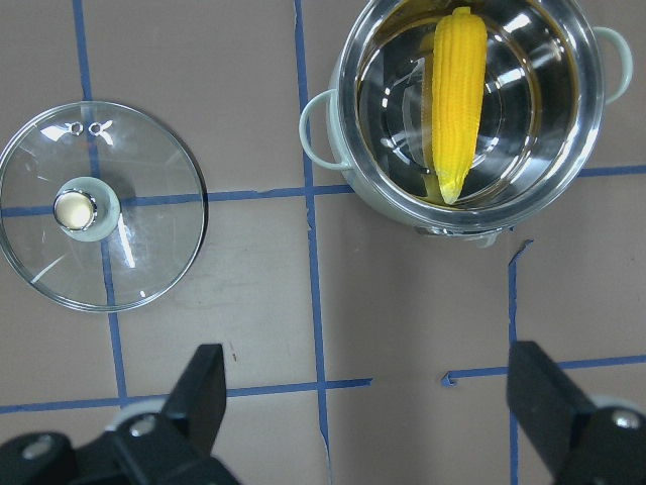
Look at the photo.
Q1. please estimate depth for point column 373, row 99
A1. 48.6 centimetres.

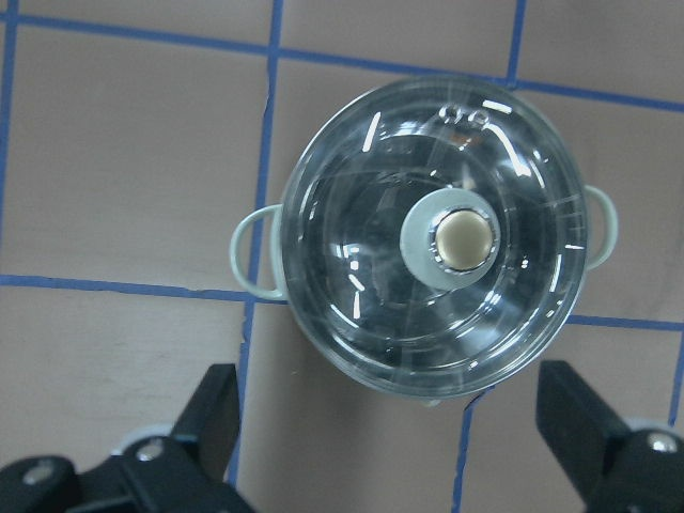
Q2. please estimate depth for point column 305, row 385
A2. 52.4 centimetres.

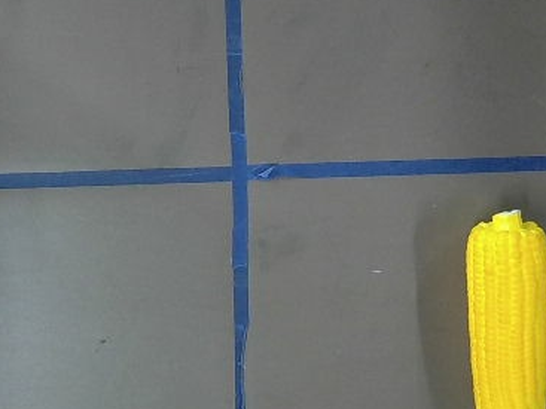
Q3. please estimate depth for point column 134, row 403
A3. 45.5 centimetres.

